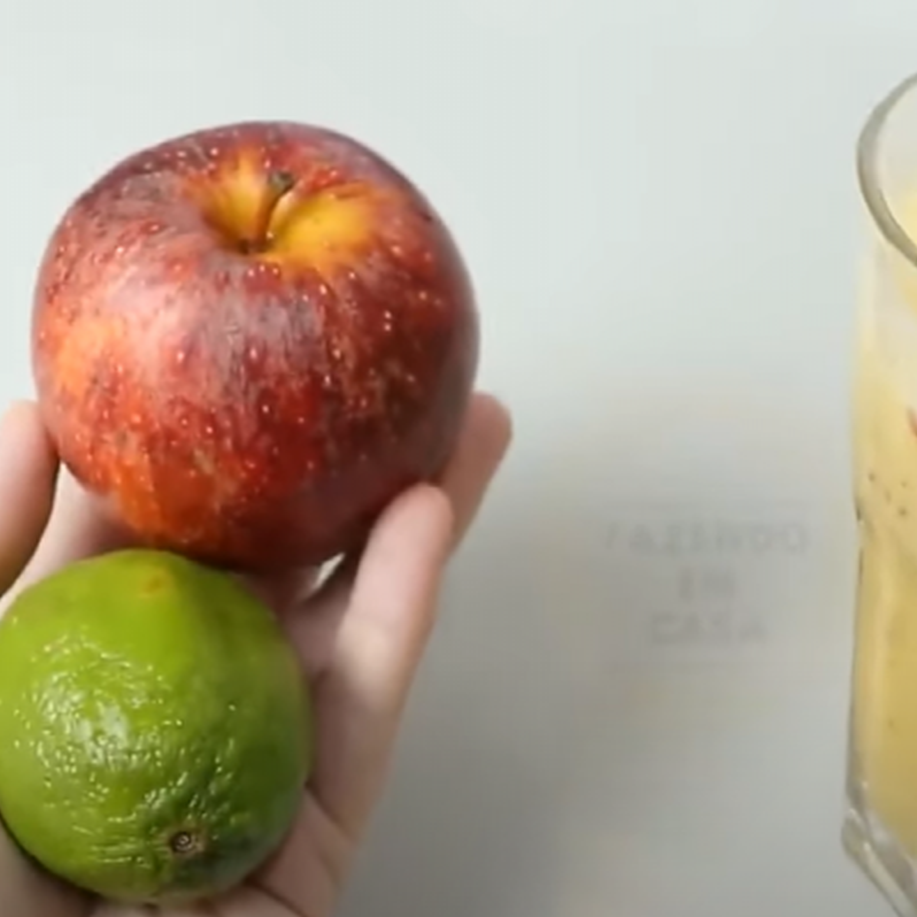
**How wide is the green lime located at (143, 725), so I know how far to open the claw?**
5.1 cm

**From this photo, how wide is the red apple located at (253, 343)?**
6.9 cm

